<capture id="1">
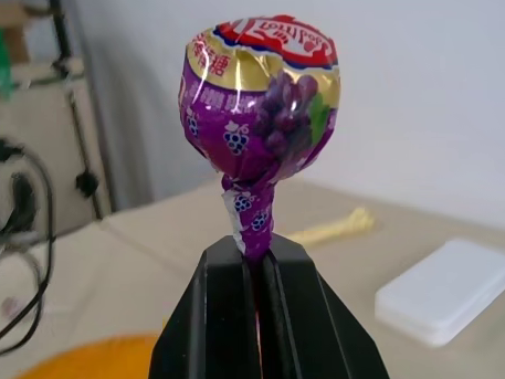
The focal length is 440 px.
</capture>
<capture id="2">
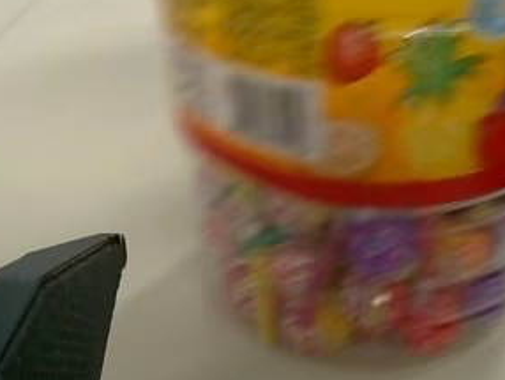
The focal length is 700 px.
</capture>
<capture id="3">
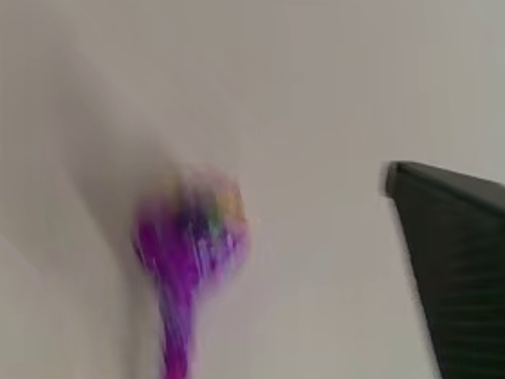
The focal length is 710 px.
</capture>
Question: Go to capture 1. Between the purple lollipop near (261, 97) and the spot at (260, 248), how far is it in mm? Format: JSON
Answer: {"answer_mm": 28}

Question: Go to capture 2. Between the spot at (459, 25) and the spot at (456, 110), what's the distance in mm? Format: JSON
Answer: {"answer_mm": 25}

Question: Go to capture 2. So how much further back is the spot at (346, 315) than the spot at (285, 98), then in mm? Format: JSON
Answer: {"answer_mm": 35}

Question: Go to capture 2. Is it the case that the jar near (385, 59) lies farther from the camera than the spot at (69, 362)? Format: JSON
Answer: {"answer": true}

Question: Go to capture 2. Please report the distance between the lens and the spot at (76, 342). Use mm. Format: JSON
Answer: {"answer_mm": 83}

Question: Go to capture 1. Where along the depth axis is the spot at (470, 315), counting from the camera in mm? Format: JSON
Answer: {"answer_mm": 411}

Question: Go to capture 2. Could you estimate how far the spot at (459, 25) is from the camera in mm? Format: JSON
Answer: {"answer_mm": 177}

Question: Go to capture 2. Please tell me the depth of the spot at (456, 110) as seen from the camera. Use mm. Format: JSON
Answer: {"answer_mm": 191}

